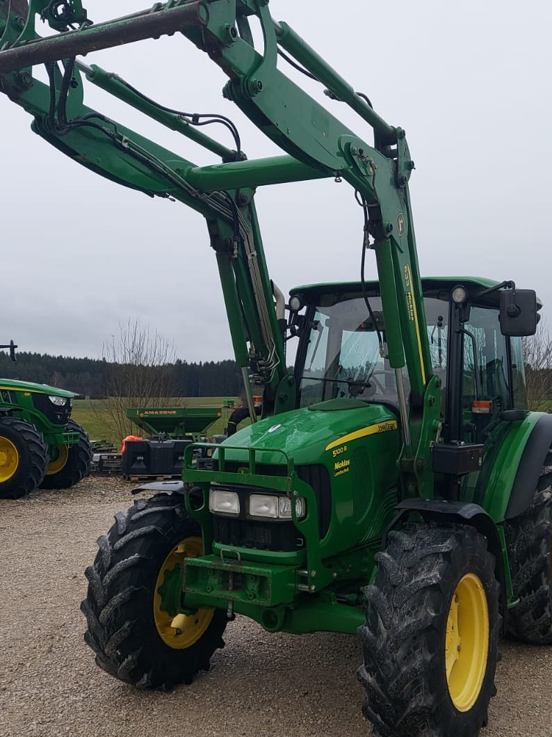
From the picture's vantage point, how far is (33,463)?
11977 mm

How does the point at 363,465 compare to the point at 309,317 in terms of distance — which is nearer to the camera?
the point at 363,465

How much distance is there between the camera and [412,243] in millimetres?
4441

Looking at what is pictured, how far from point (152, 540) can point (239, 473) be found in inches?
26.1

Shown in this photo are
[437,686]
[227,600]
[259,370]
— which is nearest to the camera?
[437,686]

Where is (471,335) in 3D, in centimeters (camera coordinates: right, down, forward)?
(124, -21, 493)

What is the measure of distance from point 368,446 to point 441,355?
2.83 ft

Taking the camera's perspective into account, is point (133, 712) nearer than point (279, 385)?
Yes

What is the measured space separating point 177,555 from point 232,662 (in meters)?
0.92

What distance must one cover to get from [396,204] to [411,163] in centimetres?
31

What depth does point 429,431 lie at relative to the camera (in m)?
4.41

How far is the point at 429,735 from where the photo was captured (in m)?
3.35

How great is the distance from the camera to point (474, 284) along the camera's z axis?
15.9 ft

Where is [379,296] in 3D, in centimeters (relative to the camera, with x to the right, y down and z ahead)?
(63, -43, 469)

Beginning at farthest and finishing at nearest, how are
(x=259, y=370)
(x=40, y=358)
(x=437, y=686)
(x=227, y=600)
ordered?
(x=40, y=358)
(x=259, y=370)
(x=227, y=600)
(x=437, y=686)

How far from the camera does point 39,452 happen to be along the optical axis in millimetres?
12034

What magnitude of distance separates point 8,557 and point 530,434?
553 centimetres

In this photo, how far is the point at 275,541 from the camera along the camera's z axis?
155 inches

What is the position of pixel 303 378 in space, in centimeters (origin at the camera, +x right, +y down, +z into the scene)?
(18, 7, 513)

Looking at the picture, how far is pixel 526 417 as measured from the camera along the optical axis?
17.6 ft

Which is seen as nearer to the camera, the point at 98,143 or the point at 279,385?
the point at 98,143

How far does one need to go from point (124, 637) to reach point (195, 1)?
119 inches

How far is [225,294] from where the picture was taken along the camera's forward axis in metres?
4.83
